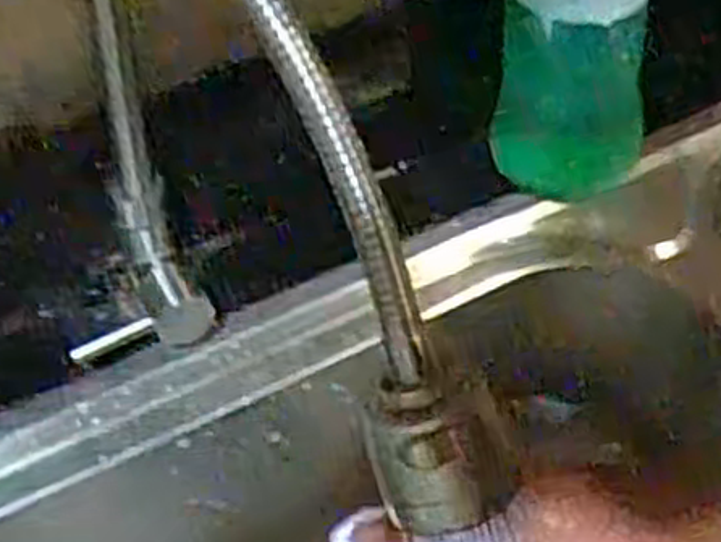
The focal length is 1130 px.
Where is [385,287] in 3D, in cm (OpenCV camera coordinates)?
(0.9, 0.6, 38.3)

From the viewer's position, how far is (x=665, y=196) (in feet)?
2.207

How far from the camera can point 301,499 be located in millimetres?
644

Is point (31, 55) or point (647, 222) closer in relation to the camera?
point (31, 55)

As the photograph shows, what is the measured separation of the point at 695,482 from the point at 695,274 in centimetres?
22.0

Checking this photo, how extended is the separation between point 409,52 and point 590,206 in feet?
0.482

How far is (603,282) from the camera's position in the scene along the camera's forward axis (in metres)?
0.628

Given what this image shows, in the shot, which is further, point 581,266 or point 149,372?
point 581,266

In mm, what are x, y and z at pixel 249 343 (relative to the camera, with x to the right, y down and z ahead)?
(-57, 38, 590)

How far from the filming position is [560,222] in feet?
2.130

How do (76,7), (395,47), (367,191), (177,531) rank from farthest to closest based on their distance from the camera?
1. (395,47)
2. (177,531)
3. (76,7)
4. (367,191)

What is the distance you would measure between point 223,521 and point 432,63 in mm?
305

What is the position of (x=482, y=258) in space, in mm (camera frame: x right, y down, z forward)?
(69, -7, 637)

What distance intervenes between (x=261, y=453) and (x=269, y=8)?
12.17 inches

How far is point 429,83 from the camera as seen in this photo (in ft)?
2.370

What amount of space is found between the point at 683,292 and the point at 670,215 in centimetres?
5.5

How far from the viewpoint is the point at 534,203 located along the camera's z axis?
650 millimetres

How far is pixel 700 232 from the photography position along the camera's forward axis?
2.121 ft

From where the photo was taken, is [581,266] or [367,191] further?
[581,266]

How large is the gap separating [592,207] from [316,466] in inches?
8.56

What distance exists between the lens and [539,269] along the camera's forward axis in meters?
0.636

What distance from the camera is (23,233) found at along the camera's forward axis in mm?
572

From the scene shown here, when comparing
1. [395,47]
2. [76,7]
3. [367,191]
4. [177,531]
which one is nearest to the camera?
[367,191]
